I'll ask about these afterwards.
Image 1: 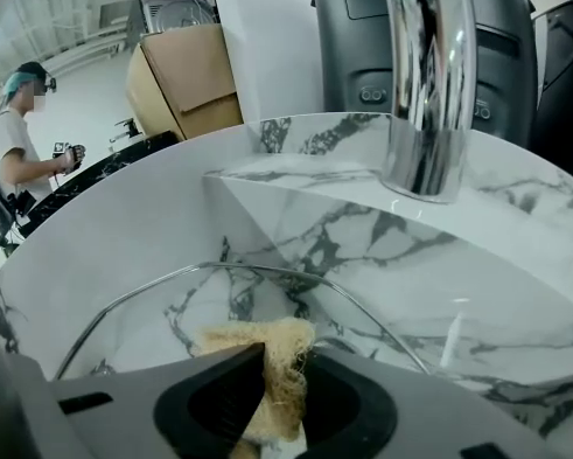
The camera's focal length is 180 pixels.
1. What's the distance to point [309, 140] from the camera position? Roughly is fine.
I'd say 17 cm.
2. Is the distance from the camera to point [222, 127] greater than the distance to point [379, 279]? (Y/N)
Y.
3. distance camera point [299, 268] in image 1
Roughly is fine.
I'd say 15 cm.
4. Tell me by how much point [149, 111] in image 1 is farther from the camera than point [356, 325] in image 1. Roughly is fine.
Depth difference is 35 cm.
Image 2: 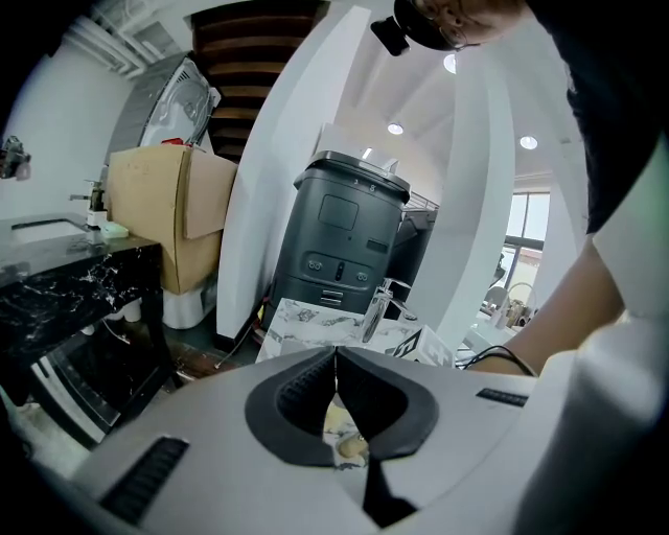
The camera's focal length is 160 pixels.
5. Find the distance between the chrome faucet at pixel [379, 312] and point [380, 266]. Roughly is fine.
I get 43 cm.
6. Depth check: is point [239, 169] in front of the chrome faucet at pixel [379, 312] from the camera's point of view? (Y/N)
N.
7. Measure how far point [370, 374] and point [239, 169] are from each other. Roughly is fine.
approx 71 cm
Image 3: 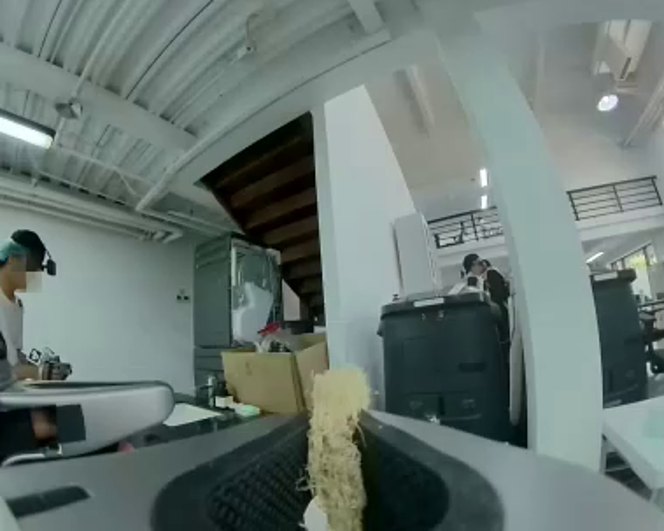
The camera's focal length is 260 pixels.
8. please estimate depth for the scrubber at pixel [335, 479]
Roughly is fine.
Maybe 9 cm.
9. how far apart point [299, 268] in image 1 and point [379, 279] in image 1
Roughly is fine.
Approximately 7 cm.
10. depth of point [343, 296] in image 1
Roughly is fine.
Looks like 13 cm.
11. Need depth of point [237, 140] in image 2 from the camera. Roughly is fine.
The camera is 157 cm from point [237, 140] in image 2.
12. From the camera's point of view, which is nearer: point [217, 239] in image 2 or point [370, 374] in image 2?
It looks like point [370, 374] in image 2 is nearer.
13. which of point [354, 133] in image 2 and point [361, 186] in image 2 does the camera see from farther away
I'd go with point [354, 133] in image 2.
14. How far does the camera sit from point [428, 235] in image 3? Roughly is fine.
The camera is 242 cm from point [428, 235] in image 3.
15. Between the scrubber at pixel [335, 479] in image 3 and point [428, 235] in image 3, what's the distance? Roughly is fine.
Estimated: 253 cm.
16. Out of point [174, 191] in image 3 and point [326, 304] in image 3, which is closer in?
Closer: point [326, 304] in image 3
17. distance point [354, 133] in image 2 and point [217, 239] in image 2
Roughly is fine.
530 cm
